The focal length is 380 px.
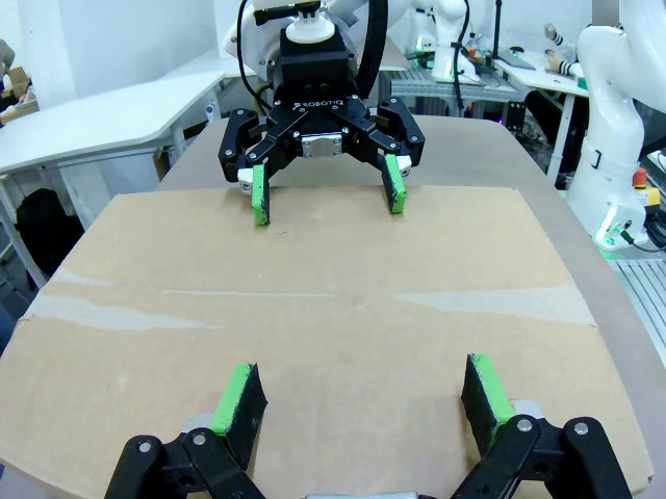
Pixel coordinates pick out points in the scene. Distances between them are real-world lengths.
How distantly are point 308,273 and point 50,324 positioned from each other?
6.35 inches

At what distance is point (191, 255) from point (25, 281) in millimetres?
2036

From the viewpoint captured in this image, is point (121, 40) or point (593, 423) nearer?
point (593, 423)

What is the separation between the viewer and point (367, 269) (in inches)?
8.16

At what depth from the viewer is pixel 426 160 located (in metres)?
0.550

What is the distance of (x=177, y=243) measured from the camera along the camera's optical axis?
0.754 ft

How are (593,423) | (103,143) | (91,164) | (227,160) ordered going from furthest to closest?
1. (91,164)
2. (103,143)
3. (227,160)
4. (593,423)

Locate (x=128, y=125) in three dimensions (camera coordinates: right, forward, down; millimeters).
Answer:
(-483, 767, -308)

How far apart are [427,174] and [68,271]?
1.486 ft

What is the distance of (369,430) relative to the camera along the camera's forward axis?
131 millimetres

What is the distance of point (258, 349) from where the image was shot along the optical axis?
0.165m

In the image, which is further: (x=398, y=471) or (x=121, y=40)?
(x=121, y=40)

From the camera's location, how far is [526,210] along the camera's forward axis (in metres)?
0.258

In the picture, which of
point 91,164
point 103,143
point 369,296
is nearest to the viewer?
point 369,296

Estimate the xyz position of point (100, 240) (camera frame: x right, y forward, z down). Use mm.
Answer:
(-169, 239, -11)

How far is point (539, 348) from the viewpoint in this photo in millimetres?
161

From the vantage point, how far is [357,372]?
0.504ft

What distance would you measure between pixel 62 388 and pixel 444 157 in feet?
1.839

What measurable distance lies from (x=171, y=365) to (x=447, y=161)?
50.1 cm

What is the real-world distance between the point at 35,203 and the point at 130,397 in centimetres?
194.0

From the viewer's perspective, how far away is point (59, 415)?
0.130 m

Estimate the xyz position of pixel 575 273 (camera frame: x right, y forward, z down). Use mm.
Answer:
(264, 352, 20)

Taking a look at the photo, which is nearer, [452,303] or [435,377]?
[435,377]
